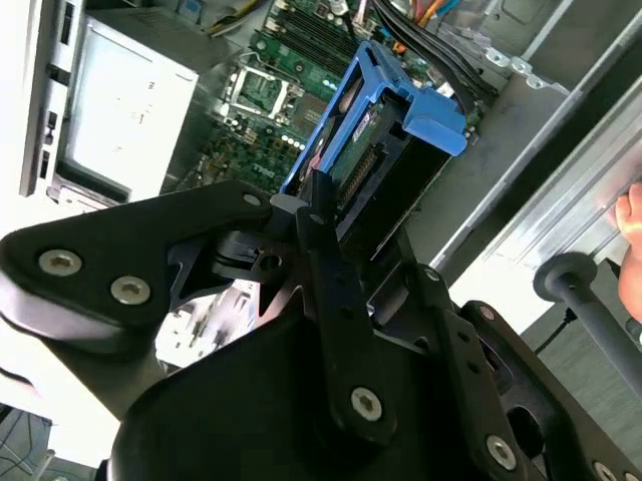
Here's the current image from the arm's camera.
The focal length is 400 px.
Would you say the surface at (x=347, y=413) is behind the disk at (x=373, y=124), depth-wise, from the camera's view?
no
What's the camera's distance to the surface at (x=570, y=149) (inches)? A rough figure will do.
Around 11 inches.
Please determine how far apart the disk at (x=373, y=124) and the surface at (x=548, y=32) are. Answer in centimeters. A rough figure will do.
Roughly 36 centimeters.
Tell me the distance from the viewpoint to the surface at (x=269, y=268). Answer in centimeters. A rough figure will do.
That's 11 centimeters.
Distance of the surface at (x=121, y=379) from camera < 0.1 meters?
yes
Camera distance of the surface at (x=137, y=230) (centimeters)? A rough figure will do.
About 8 centimeters.
